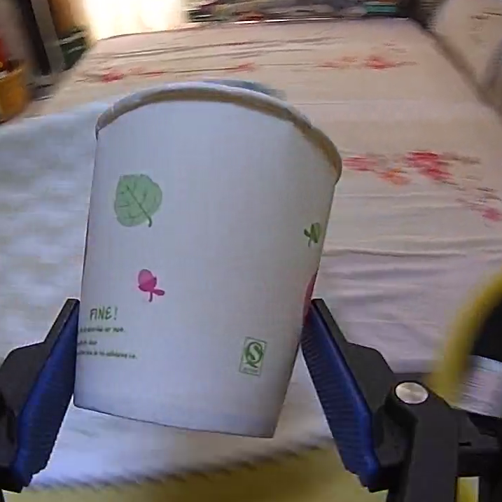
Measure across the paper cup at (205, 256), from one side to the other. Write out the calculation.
Real span ~ 5.6 cm
Opposite edges: (86, 240), (316, 272)
Span in the image = sqrt((316 - 86)**2 + (272 - 240)**2) = 232 px
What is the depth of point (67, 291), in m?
0.24
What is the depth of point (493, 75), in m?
1.16
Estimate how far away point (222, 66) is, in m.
1.78
